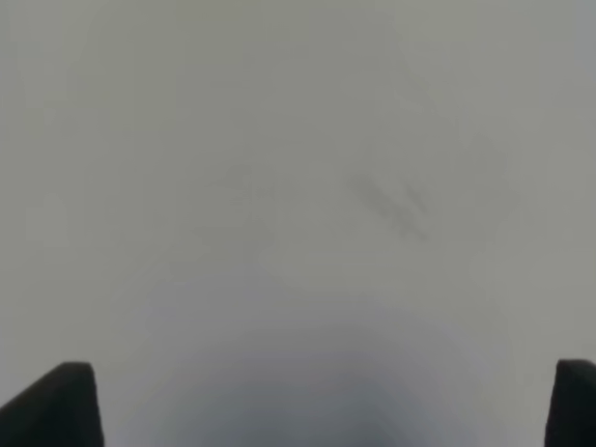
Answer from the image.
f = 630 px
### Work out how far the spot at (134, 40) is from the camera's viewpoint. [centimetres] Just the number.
44.2

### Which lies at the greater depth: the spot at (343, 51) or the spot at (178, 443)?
spot at (343, 51)

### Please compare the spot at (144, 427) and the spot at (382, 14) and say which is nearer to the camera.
spot at (144, 427)

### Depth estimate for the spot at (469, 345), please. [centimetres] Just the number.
36.3

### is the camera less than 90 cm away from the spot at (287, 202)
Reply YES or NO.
YES

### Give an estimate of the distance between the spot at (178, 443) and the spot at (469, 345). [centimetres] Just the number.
17.3

